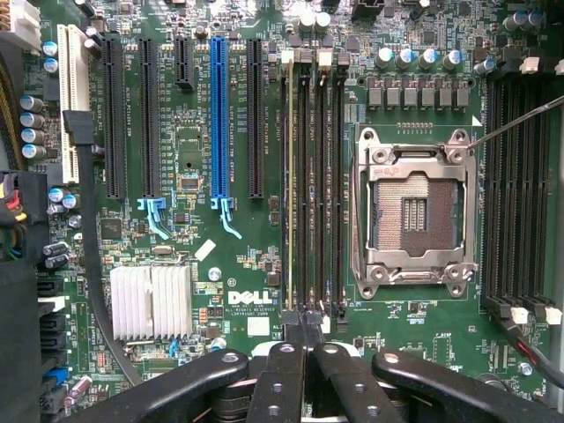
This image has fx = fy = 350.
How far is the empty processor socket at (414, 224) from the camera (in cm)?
20.9
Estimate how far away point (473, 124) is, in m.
0.210
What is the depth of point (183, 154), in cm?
20.6
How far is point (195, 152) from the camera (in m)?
0.207
